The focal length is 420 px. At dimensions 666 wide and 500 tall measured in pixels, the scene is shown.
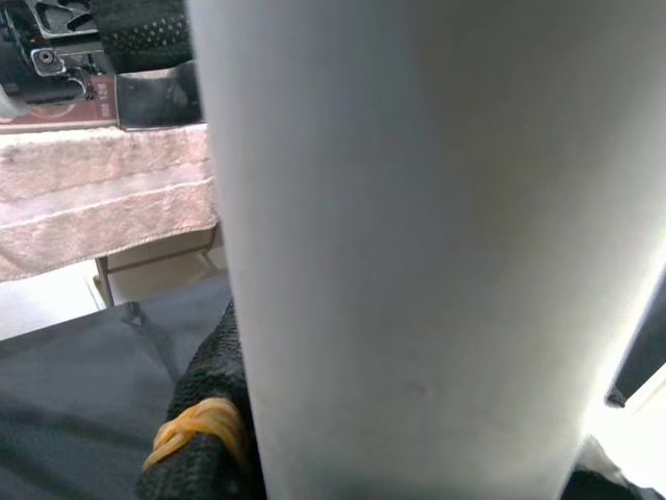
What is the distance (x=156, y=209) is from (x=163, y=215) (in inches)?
0.68

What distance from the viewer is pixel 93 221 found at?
0.725 metres

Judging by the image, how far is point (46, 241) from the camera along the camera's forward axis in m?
0.695

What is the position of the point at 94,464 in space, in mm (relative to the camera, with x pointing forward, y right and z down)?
(184, -103, 96)

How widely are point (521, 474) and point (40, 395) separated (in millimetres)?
237

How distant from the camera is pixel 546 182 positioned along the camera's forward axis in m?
0.039

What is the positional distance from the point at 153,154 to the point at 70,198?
0.150m

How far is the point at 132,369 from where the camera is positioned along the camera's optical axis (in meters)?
0.237

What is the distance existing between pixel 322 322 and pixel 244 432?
0.026 meters

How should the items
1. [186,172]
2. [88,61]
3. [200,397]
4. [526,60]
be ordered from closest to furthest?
[526,60] < [200,397] < [88,61] < [186,172]

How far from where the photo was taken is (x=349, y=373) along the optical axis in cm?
4.8

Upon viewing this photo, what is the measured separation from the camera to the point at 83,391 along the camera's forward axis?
21.8 centimetres

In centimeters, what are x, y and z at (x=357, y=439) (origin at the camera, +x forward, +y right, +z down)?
(5.2, 0.3, 2.4)

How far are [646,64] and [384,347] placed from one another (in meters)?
0.036

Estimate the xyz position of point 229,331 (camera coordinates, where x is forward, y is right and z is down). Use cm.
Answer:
(7.3, -1.8, 1.5)

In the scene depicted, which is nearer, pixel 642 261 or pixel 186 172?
pixel 642 261

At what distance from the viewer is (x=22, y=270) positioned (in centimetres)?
69.4

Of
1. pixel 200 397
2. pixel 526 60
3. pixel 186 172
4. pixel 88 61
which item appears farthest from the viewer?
pixel 186 172

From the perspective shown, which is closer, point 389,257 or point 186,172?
point 389,257

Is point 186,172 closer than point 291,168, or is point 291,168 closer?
point 291,168

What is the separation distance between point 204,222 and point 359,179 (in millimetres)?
852

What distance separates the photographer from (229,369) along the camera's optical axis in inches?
2.46

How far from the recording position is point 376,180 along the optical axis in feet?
0.131
